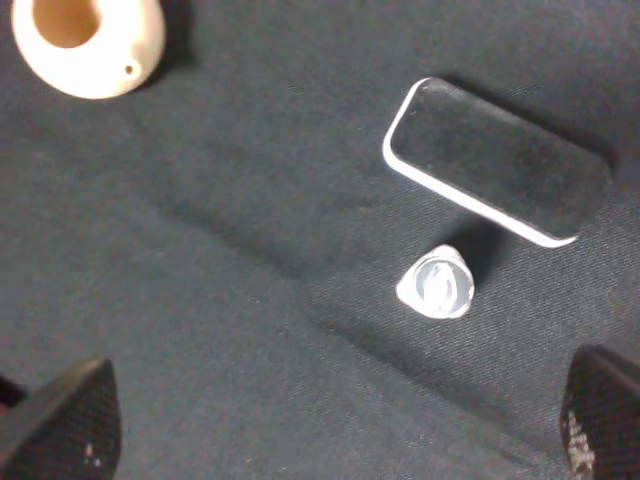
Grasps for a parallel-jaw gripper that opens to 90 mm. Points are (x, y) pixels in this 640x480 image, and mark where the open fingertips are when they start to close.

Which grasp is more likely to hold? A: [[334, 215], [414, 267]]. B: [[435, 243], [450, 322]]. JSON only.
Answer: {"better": "B", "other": "finger_hits_object"}

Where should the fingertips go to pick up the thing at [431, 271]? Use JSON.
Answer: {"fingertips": [[392, 282], [487, 285]]}

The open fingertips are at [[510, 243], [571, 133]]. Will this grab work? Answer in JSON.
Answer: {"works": true}

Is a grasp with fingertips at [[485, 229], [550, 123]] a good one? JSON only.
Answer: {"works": true}

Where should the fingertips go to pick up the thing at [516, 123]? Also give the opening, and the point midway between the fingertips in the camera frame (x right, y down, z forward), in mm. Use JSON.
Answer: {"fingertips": [[458, 221], [523, 103]], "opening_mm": 82, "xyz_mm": [107, -46, 381]}

